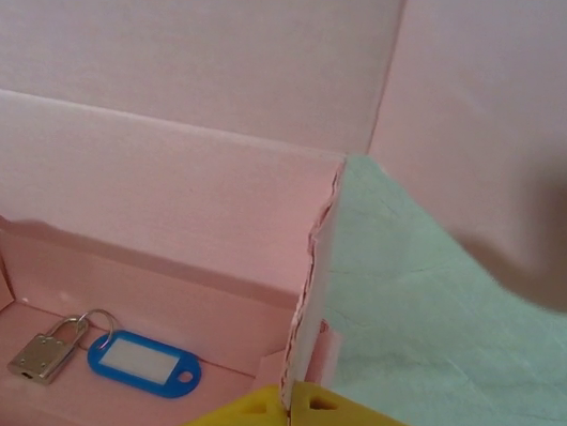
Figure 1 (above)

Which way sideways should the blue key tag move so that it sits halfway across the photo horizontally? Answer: right
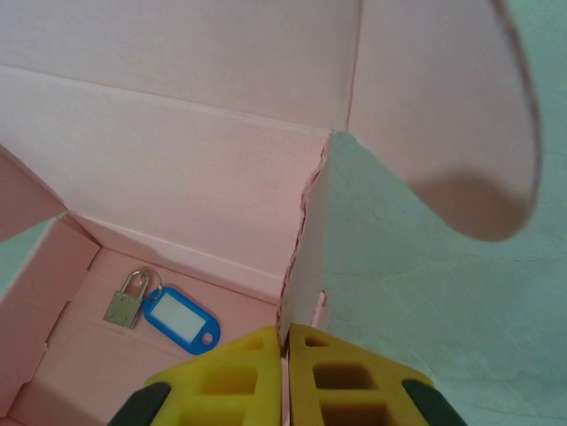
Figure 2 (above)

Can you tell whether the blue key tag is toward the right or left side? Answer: left
